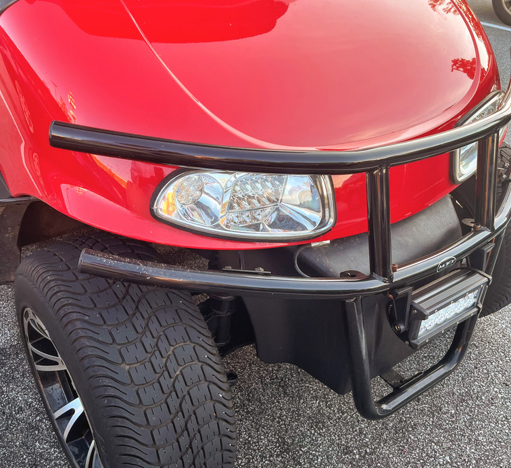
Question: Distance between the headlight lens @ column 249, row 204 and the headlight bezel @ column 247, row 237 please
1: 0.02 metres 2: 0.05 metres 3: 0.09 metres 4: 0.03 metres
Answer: 2

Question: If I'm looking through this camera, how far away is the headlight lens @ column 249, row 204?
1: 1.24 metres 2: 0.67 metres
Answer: 1

